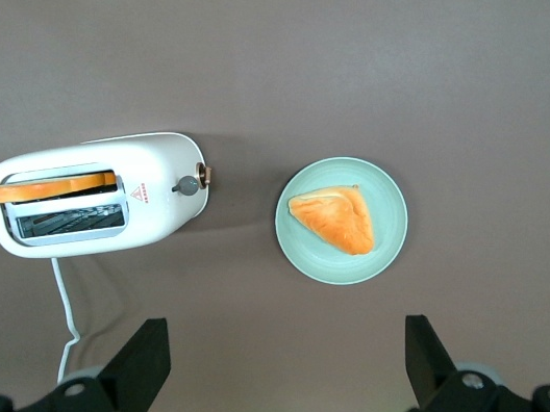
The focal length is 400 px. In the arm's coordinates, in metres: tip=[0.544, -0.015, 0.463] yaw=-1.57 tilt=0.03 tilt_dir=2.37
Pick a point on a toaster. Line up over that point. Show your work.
Toaster: pixel (159, 189)
Where the gripper would land: (318, 164)
Error right in the image ≈ -0.182 m
Error up in the image ≈ -0.008 m
Image right, in the arm's axes = (cos(yaw), sin(yaw)) = (cos(-1.57), sin(-1.57)) = (0.001, -1.000)
Image up, in the arm's axes = (-sin(yaw), cos(yaw)) = (1.000, 0.001)
Move = error right · image right + error up · image up = -0.182 · (0.001, -1.000) + (-0.008) · (1.000, 0.001) = (-0.008, 0.182) m
Goal = tip + move = (0.544, -0.015) + (-0.008, 0.182) = (0.536, 0.167) m
Length of the move = √((-0.008)² + 0.182²) = 0.182 m
Already lined up (within 0.02 m)? 0.182 ≥ 0.02, so no
